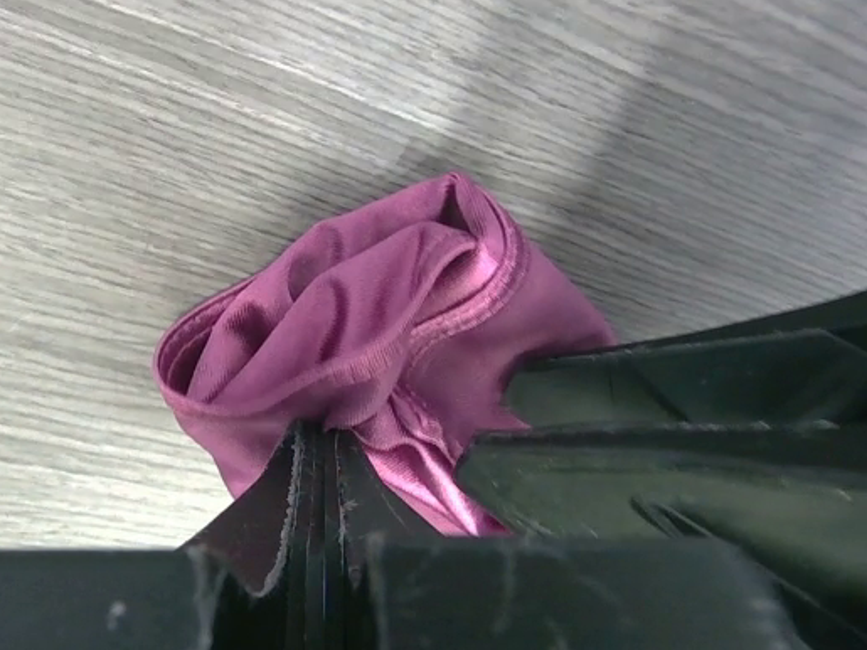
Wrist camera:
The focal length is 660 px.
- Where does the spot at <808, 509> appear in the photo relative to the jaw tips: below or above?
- below
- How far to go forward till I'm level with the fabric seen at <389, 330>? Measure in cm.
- approx. 0.6 cm
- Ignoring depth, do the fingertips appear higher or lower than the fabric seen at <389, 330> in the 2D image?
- lower
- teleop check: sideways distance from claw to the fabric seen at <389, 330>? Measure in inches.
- right by 0.5 in
